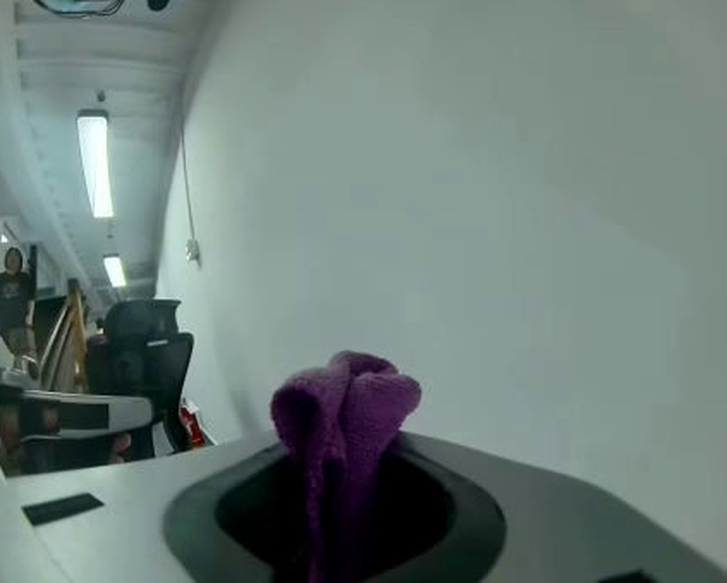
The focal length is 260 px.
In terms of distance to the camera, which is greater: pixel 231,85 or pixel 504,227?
pixel 231,85
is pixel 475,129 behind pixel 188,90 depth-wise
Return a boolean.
false
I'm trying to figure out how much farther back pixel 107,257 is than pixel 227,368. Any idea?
1.341m
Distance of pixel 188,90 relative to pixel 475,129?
1.794m
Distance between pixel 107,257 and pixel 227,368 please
2.986m
